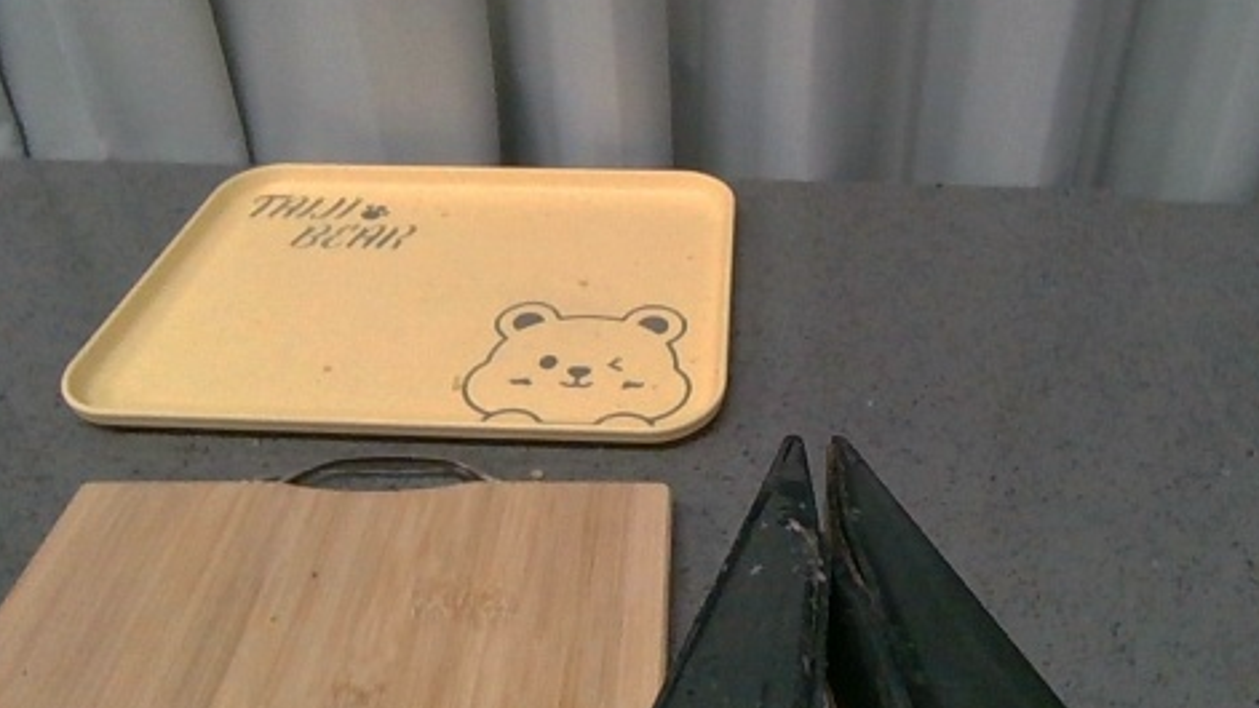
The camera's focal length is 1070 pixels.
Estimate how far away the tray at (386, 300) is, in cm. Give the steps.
Physical size ~ 31.4 cm
Opposite edges: (132, 291), (728, 309)
Size in the image = sqrt((728 - 132)**2 + (309 - 291)**2) = 596 px
Distance = focal length * physical size / size in the image = 1070 * 31.4 / 596 = 56.4 cm
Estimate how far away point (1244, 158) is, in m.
0.648
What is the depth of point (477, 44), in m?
0.653
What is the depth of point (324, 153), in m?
0.689
